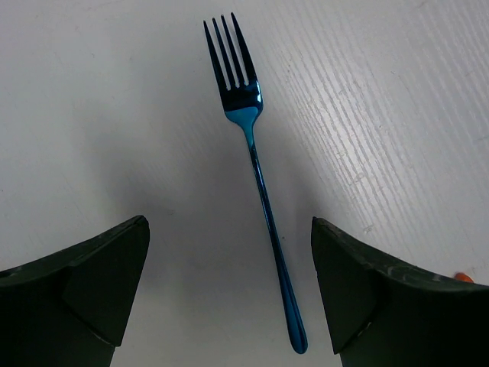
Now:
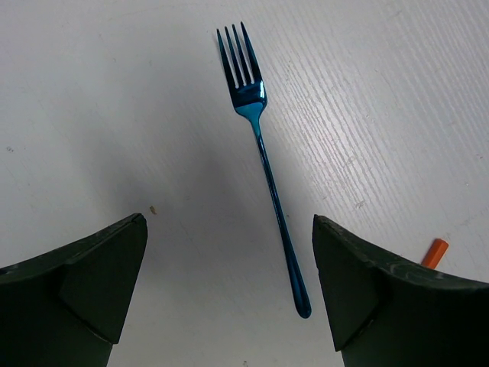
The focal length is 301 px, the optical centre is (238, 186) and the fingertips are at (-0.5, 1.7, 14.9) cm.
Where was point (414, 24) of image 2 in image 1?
[442, 18]
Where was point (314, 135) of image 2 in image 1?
[317, 147]
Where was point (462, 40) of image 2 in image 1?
out of view
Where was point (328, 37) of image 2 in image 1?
[337, 32]
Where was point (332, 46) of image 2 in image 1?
[341, 43]
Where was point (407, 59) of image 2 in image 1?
[432, 60]
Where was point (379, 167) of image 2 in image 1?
[392, 186]
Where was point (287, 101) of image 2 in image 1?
[286, 106]
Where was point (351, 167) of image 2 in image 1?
[359, 186]
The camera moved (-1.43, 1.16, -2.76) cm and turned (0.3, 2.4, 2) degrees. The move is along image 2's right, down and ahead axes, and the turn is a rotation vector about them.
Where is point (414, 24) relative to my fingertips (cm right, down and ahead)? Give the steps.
Match in image 1: (442, 18)
Lens distortion: small
With the camera's turn undone = (442, 18) rotated by (-0.3, -2.4, -2) degrees = (418, 18)
Disparity in y = 18 - 24 = -6 px, too small to triangulate
Estimated depth ≈ 19.0 cm
Right of the camera ≈ 11.3 cm
Down from the camera ≈ -10.3 cm
From the fingertips = (right, down, depth) - fingertips = (11.3, -10.3, 19.0) - (-0.5, 1.7, 14.9) = (11.8, -12.0, 4.1) cm
Between the fingers? no
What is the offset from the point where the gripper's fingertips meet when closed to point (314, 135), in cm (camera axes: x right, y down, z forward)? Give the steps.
Match in image 1: (317, 147)
Lens distortion: small
With the camera's turn undone = (317, 147) rotated by (-0.3, -2.4, -2) degrees = (302, 146)
Disparity in x = 302 - 314 = -12 px
Pixels from centre = 302 - 238 = 64 px
Depth = (focal length · move right - pixels from centre · move ahead) / disparity = (301 · (-1.43) - 64 · (-2.76)) / (-12) = (-430.43 - (-176.64)) / (-12) = -253.79 / (-12) = 21.1 cm
Right of the camera = (x - centre x) · depth / focal length = (314 - 238) · 21.1 / 301 = 5.3 cm
Down from the camera = (y - centre y) · depth / focal length = (135 - 186) · 21.1 / 301 = -3.6 cm
From the fingertips = (right, down, depth) - fingertips = (5.3, -3.6, 21.1) - (-0.5, 1.7, 14.9) = (5.8, -5.3, 6.2) cm
Between the fingers? no
